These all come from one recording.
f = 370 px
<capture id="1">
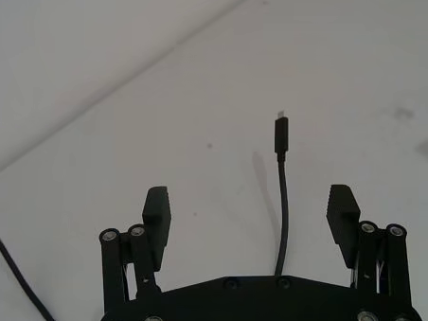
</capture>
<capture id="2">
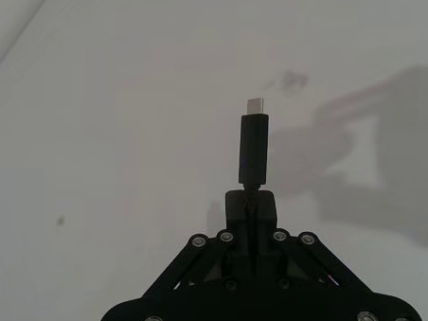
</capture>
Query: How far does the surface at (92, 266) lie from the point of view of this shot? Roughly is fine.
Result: 28 centimetres
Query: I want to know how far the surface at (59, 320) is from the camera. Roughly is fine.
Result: 27 centimetres
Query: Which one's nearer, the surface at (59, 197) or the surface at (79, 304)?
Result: the surface at (79, 304)
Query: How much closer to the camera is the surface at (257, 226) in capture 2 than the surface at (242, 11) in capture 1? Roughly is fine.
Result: 35 centimetres
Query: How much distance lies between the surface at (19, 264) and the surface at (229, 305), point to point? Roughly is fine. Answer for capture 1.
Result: 31 centimetres
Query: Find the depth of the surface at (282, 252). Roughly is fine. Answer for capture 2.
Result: 15 centimetres
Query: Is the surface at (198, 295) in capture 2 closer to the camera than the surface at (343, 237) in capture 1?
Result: yep
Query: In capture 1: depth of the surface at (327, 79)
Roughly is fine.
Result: 40 centimetres
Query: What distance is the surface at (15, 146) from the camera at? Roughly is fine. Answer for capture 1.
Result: 41 centimetres
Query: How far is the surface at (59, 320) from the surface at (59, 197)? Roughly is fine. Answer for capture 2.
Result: 10 centimetres
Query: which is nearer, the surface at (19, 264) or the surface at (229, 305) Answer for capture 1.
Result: the surface at (229, 305)
